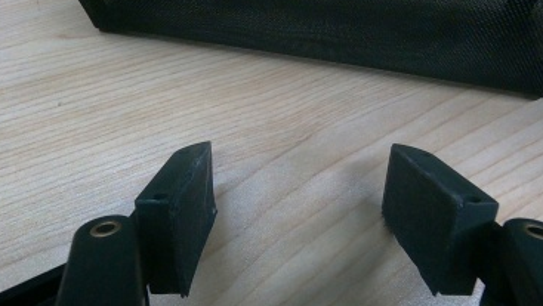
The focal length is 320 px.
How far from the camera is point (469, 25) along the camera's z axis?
110 millimetres

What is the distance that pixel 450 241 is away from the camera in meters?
0.07

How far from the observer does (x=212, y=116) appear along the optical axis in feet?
0.41

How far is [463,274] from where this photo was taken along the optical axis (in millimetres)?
67

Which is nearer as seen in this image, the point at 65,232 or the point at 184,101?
the point at 65,232

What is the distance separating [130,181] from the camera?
111mm

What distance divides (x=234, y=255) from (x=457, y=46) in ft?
0.35

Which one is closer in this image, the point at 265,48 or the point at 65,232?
the point at 65,232

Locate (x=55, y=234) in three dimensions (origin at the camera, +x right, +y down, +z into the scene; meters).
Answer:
(-0.069, 0.026, 0.102)

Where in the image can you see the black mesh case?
(341, 25)

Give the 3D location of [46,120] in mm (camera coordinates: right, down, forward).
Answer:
(-87, -13, 123)

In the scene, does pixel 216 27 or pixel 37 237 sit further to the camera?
pixel 216 27

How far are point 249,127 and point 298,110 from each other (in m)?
0.02

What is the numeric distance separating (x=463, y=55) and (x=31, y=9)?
194 mm

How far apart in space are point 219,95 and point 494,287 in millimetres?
106

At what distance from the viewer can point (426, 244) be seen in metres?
0.07

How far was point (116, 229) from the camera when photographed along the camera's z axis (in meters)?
0.06

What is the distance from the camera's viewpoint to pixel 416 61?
5.02 inches
